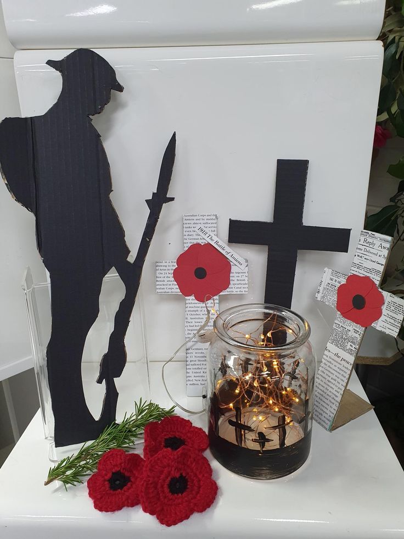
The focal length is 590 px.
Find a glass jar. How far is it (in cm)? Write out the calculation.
Position in the image: (261, 391)
Edges: (258, 304), (261, 478)
Span in pixels = √((261 − 258)² + (478 − 304)²) = 174 px
True span ≈ 16.9 cm
Depth = focal length × true span ÷ span in pixels = 590 × 16.9 ÷ 174 = 57.3 cm
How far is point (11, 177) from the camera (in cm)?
57.1
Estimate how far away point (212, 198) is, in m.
0.640
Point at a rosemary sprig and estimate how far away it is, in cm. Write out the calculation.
Position in the image: (107, 443)
Edges: (45, 484), (174, 406)
Span in pixels = √((174 − 45)² + (484 − 406)²) = 151 px
True span ≈ 14.5 cm
Depth = focal length × true span ÷ span in pixels = 590 × 14.5 ÷ 151 = 56.7 cm
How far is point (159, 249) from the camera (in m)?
0.663
